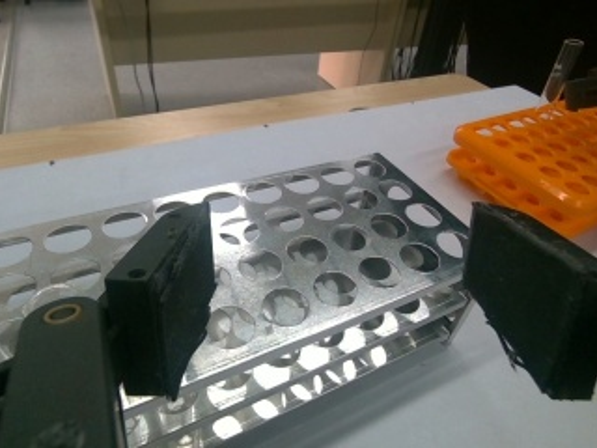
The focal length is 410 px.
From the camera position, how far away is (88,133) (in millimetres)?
417

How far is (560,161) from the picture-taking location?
0.325 m

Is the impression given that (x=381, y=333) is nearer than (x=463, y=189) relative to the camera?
Yes

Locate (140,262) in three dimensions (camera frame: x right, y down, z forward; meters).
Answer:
(-0.028, 0.007, 0.073)

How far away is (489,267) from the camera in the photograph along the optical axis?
0.094 meters

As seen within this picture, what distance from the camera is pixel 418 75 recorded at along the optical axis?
4.854 ft

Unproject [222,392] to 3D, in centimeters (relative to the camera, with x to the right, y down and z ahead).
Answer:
(-3.0, 6.7, 16.0)

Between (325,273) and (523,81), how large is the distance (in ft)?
4.286

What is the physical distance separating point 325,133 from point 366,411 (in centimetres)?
28.7

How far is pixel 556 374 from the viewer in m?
0.074

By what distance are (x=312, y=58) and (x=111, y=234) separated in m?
2.546

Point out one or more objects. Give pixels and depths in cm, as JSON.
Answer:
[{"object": "metal rack", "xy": [305, 252], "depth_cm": 18.2}]

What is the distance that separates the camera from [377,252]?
7.33 inches

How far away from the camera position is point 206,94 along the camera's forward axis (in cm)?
197.9

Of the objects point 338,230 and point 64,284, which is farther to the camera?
point 338,230

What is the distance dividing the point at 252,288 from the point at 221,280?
0.014 m

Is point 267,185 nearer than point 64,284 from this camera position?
No

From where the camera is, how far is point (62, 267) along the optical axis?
0.534 ft
